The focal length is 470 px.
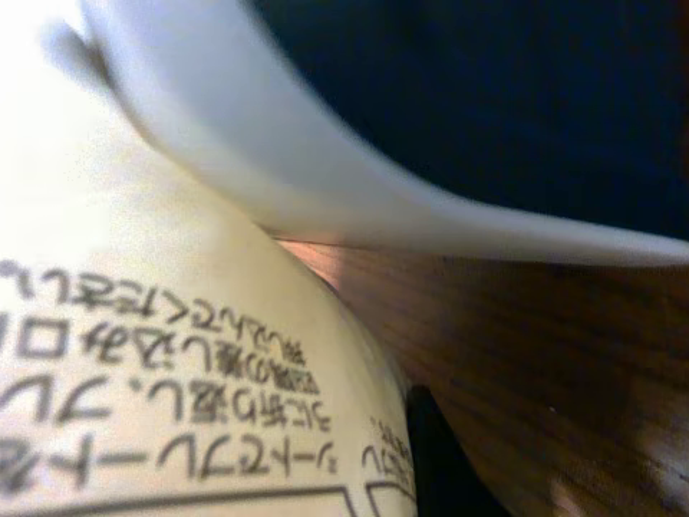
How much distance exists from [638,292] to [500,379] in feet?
0.12

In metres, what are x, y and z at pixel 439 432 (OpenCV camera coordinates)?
(0.015, 0.027, 0.072)

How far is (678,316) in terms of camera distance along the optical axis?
0.196 ft

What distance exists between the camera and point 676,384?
6.1 centimetres

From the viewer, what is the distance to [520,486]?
0.09 metres

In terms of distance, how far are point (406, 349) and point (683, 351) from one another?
3.00 inches

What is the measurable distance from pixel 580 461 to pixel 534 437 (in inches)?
0.42

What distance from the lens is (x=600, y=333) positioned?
71 mm

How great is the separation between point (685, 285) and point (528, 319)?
0.098 feet

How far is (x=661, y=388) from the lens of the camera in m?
0.06

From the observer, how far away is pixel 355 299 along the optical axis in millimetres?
158

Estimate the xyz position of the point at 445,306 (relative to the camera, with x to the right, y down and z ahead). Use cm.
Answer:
(2.4, 1.1, 11.0)

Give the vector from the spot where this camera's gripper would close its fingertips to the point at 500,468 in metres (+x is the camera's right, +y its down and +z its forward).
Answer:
(0.026, 0.010, 0.002)

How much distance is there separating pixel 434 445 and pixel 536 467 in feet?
0.11

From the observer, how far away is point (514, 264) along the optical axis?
0.09 meters

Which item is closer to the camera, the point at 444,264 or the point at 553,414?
the point at 553,414

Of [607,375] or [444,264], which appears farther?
[444,264]

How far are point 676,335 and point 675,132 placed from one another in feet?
0.09

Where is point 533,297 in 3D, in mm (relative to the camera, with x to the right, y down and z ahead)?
(35, 7, 84)

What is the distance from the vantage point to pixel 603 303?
70 mm

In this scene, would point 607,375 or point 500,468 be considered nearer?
point 607,375

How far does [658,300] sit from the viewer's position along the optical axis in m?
0.06

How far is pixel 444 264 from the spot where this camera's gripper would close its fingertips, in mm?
39
